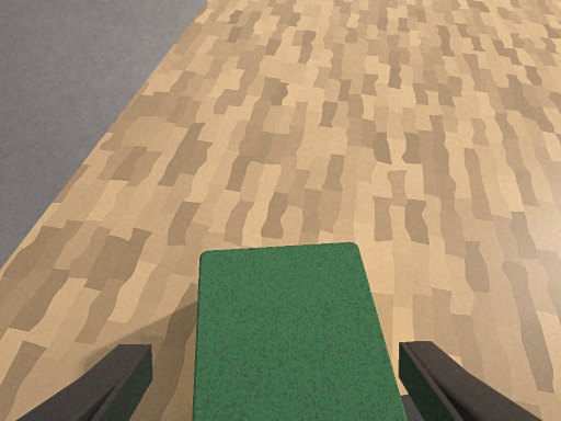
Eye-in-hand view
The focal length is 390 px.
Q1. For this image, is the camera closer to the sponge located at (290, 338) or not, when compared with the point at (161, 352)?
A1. yes

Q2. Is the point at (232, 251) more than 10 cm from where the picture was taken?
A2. yes

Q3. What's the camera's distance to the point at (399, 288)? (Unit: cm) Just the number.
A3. 21.2

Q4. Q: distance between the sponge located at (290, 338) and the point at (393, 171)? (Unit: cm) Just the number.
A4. 16.2

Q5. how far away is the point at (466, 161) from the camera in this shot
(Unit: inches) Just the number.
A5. 11.2

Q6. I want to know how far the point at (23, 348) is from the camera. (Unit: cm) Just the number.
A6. 18.5

